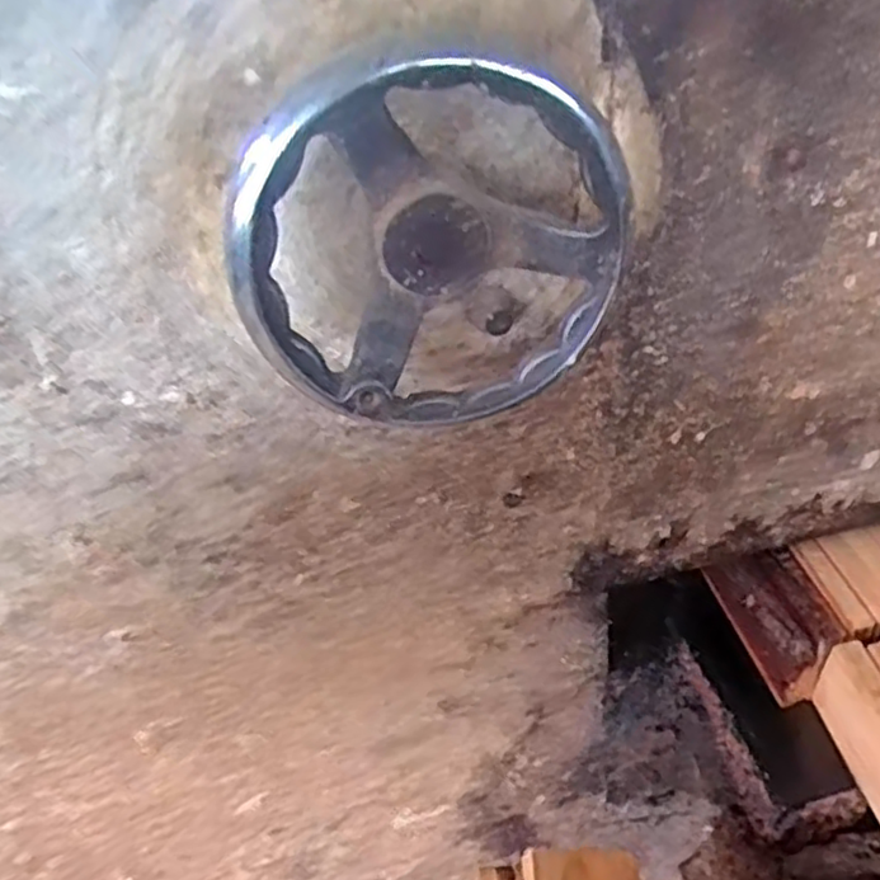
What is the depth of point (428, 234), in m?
0.32
